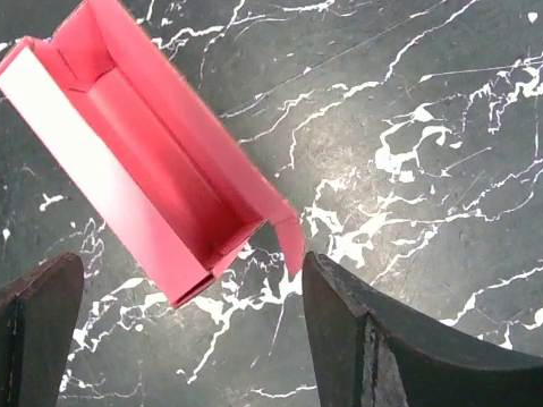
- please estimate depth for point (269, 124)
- 27.5 centimeters
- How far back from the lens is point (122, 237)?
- 20.0 centimeters
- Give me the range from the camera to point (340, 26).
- 27.1 centimeters
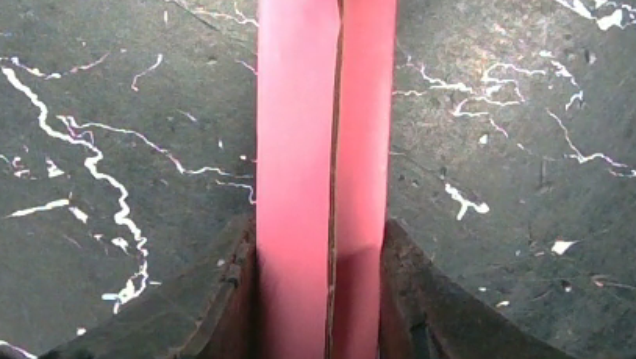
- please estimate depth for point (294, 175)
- 12.0 centimeters
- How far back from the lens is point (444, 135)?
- 20.2 centimeters
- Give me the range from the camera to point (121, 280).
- 20.8 centimeters
